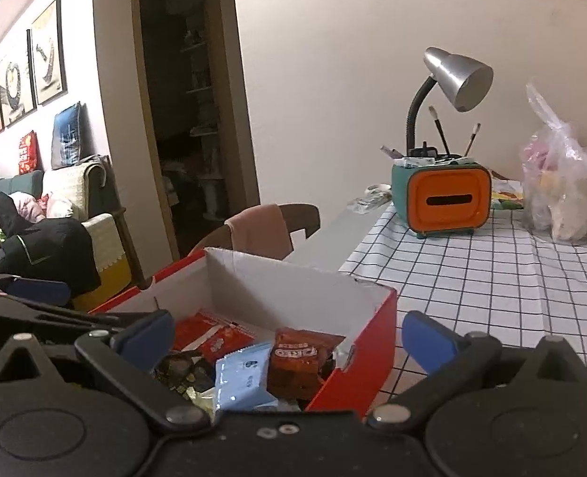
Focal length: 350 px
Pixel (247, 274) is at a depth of 45.2cm.
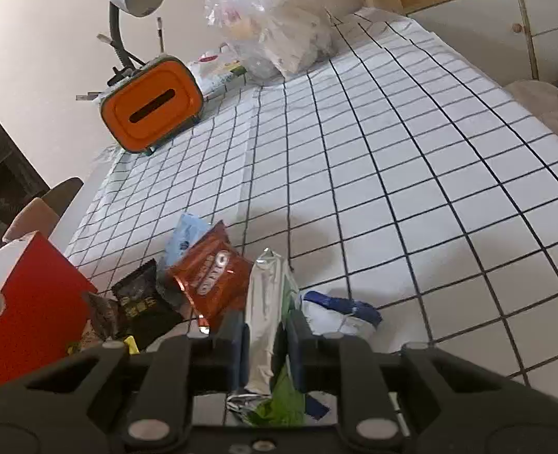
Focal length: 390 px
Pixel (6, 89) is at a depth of 102.4cm.
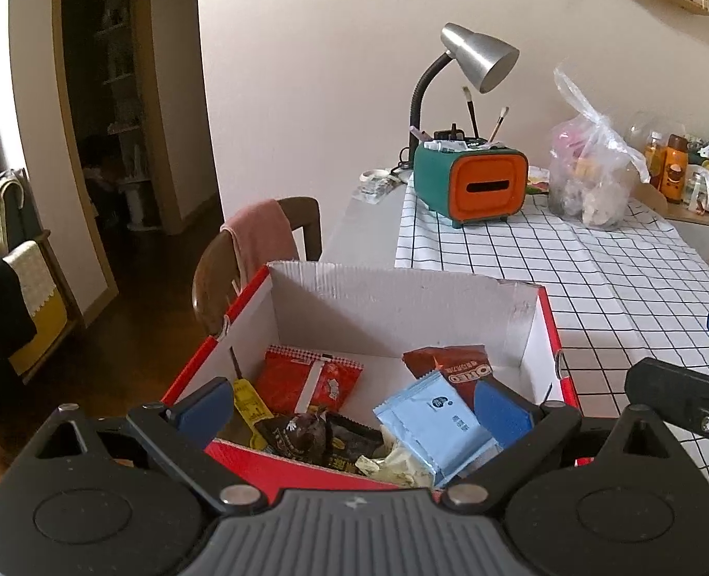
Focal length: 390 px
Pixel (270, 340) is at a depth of 40.7cm.
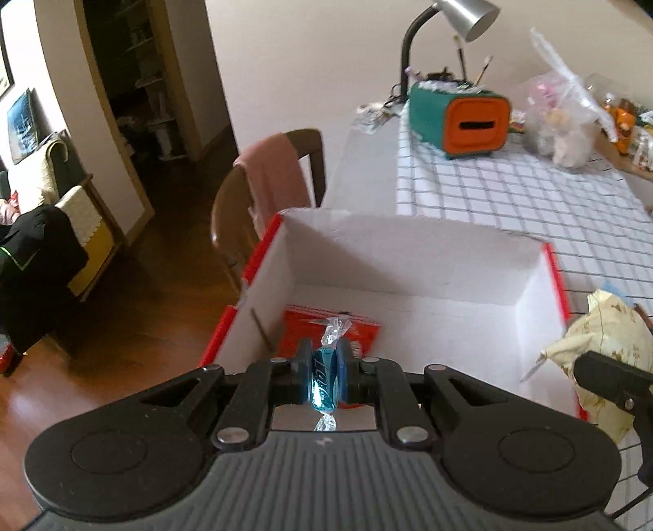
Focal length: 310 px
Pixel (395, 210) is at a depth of 45.7cm.
